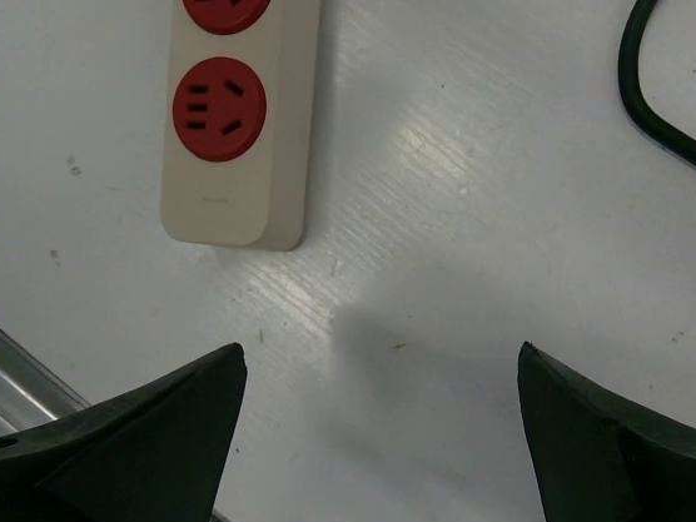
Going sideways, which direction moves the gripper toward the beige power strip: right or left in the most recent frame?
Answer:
left
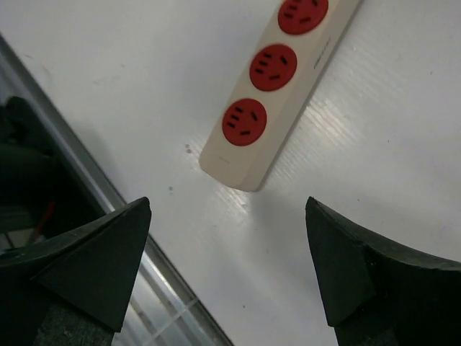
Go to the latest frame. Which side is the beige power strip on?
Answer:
right
